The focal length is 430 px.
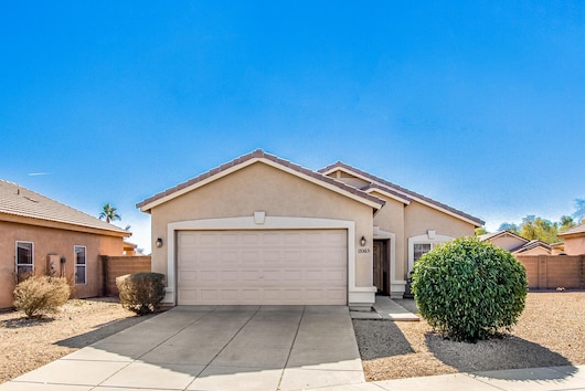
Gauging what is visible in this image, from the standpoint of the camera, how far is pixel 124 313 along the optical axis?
41.2 feet

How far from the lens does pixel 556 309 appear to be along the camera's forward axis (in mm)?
13677

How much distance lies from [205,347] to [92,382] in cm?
237

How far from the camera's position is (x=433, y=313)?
8.37 metres

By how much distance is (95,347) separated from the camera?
7.95m

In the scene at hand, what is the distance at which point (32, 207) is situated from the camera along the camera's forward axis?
16.0 m

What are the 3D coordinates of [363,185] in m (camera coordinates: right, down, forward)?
(3.02, -0.43, 18.54)

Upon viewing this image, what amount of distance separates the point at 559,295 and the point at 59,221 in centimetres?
2059

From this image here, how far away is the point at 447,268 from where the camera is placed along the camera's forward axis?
831 cm

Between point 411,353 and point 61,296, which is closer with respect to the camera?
point 411,353

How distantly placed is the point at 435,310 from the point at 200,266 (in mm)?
7106

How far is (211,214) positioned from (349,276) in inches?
175

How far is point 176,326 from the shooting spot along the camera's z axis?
32.4 feet

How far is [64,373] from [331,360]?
13.7ft

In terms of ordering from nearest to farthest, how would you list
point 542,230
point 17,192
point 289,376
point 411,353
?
point 289,376
point 411,353
point 17,192
point 542,230

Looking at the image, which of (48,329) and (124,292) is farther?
(124,292)

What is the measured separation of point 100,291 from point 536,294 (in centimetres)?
1925

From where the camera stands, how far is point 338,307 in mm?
12241

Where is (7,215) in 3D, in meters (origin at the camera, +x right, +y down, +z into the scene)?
(-9.17, 0.66, 13.45)

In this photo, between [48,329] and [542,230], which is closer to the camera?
[48,329]

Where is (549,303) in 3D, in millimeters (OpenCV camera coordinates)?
(9062, 3821, 15595)

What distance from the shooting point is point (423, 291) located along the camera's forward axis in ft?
28.1

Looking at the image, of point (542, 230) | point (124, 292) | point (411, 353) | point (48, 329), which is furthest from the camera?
point (542, 230)
